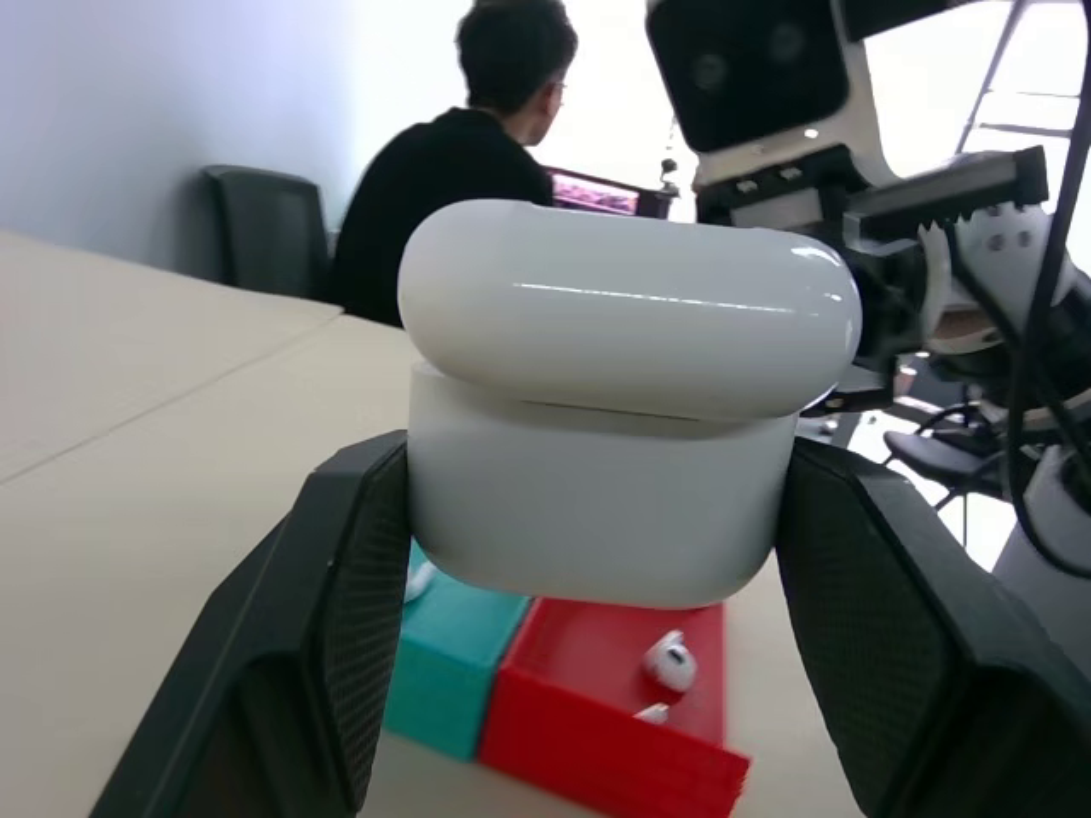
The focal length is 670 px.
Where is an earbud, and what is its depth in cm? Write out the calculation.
Position in the image: (669, 663)
Edge pixels: (655, 644), (693, 681)
Size in the image = √((693 − 655)² + (681 − 644)²) = 53 px
True size ≈ 2.1 cm
Depth = focal length × true size ÷ size in the image = 670 × 2.1 ÷ 53 = 26.5 cm
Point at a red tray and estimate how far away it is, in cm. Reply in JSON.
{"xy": [563, 731], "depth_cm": 21.4}
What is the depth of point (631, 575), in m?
0.088
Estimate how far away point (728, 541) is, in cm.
8.6
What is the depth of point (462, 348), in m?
0.077
